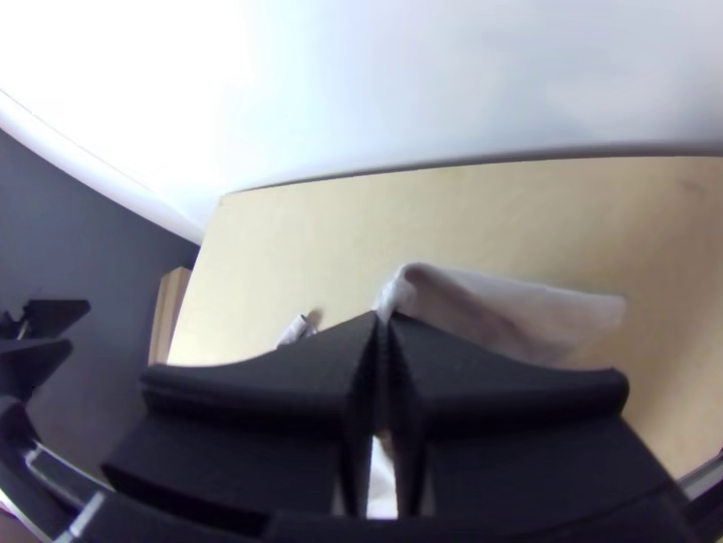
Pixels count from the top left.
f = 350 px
### Of pixel (624, 65) and pixel (218, 354), which has the smaller depth? Format: JSON
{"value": "pixel (624, 65)"}

### Next, the distance between pixel (549, 195) and pixel (131, 328). (Unit: inches) Format: JSON
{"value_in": 70.3}

### At what distance from the camera does pixel (326, 131) appear, in inches? Format: JSON
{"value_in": 18.0}

### Camera distance of pixel (158, 139), in inches? Format: JSON
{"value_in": 23.2}

### Calculate the distance from pixel (218, 354) to pixel (348, 269). (Unit: inches) Format: JSON
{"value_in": 12.5}

### Checking: how far is pixel (326, 131) from pixel (158, 139), in inches? Format: JSON
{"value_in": 16.0}

### Which is closer to the camera if you compare pixel (131, 328) and pixel (348, 269)? Format: JSON
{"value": "pixel (348, 269)"}

### Camera-to-pixel (549, 195) range, in inches? Format: JSON
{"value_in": 13.0}

